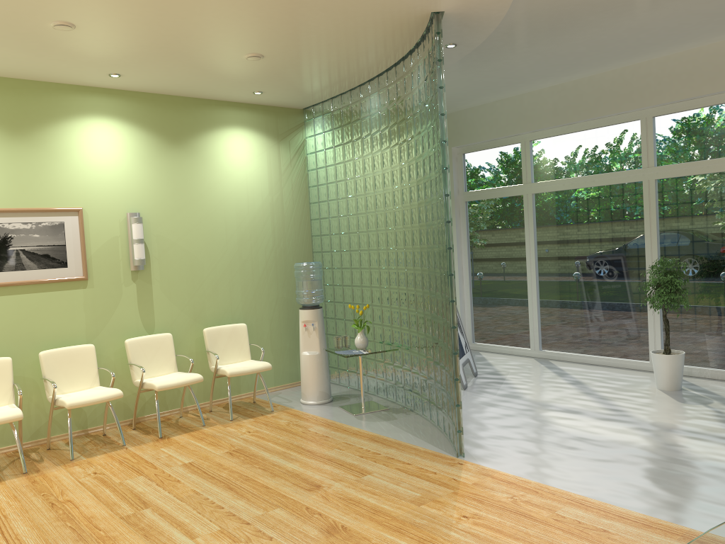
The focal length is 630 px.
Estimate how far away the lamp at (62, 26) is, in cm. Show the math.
Edge pixels: (51, 25), (75, 27)
Actual size ≈ 17.2 cm
Size in pixels = sqrt((75 - 51)^2 + (27 - 25)^2) = 24 px
Distance = focal length * actual size / size in pixels = 630 * 17.2 / 24 = 451.5 cm
